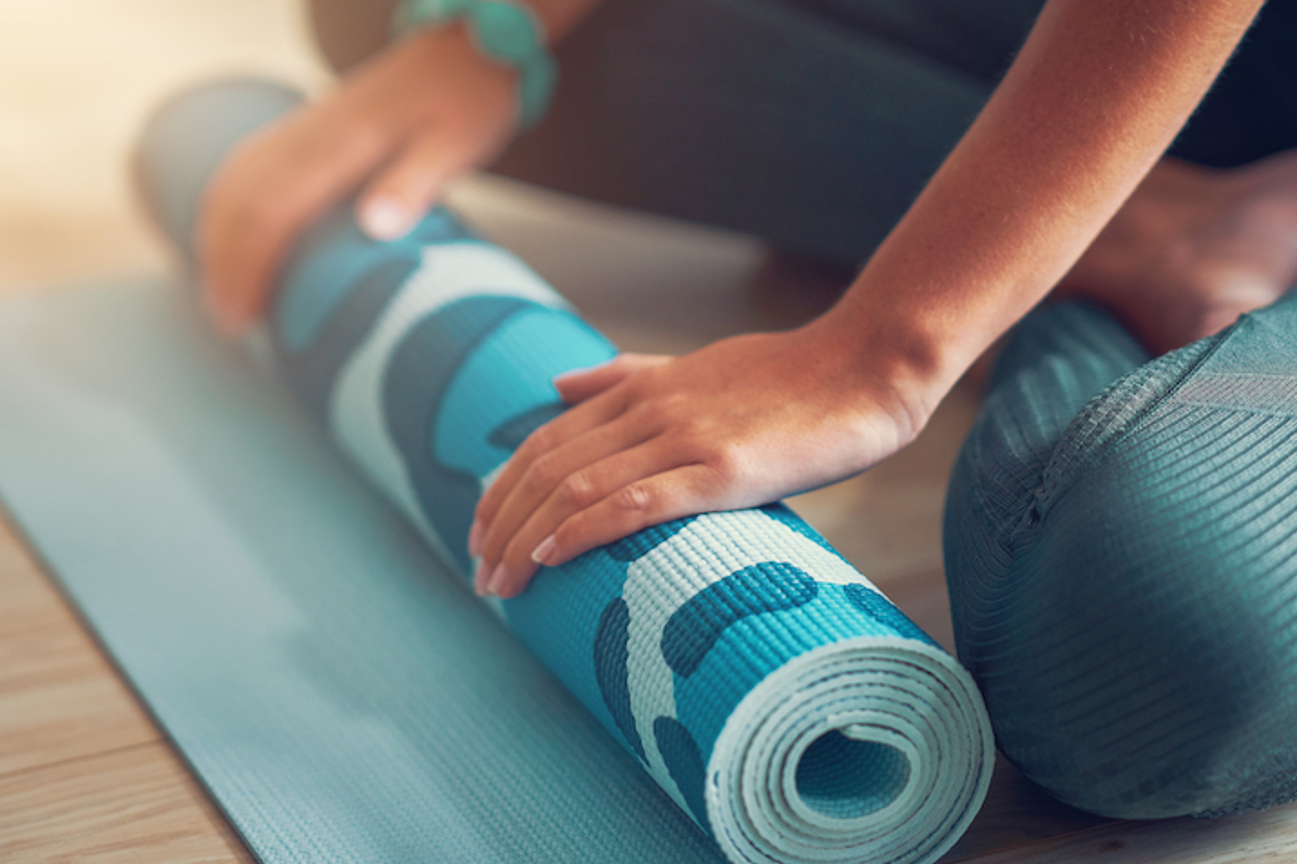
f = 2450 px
Is the mint green beaded bracelet farther from the camera than the spiral roll of mat, or is it the other way around? the mint green beaded bracelet
